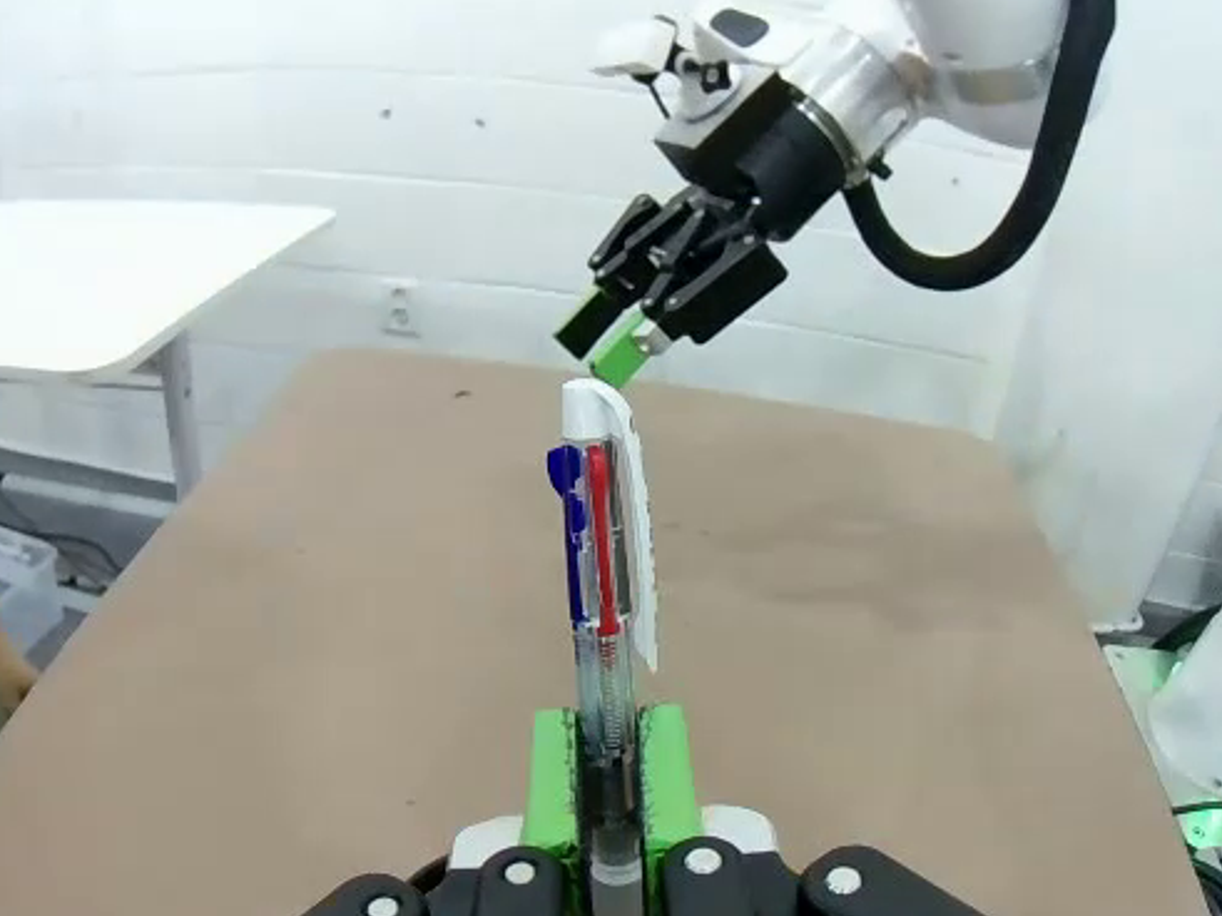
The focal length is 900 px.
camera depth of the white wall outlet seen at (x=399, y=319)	177 centimeters
